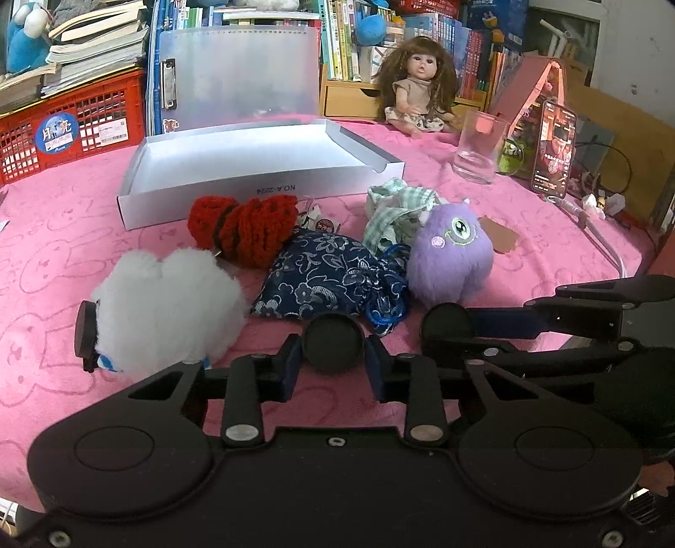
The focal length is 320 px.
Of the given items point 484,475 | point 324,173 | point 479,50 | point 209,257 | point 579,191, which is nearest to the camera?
point 484,475

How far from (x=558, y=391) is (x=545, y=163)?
1.597 ft

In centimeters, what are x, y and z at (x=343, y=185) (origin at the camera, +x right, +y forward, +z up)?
(0.7, 31.8, 8.3)

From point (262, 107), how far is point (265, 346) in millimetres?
535

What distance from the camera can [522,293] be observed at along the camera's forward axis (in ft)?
0.762

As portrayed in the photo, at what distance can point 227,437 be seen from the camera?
57 millimetres

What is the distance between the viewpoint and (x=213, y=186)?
26.3 cm

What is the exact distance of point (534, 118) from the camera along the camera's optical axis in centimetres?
41.6

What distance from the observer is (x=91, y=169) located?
0.373m

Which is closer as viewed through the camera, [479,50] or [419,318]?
[419,318]

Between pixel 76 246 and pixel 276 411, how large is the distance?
241 mm

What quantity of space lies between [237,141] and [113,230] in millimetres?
257

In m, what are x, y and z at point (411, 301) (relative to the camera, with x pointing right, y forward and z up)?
(0.047, 0.196, -0.022)

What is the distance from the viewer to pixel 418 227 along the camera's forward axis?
0.196 metres

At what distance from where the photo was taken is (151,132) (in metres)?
0.498

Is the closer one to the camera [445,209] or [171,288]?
[171,288]

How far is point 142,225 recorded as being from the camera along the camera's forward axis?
9.80 inches

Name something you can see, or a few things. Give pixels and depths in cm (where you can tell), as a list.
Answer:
- glass (478, 147)
- empty white box lid (253, 156): 39.9 cm
- red crate (64, 127)
- doll (418, 84): 58.8 cm
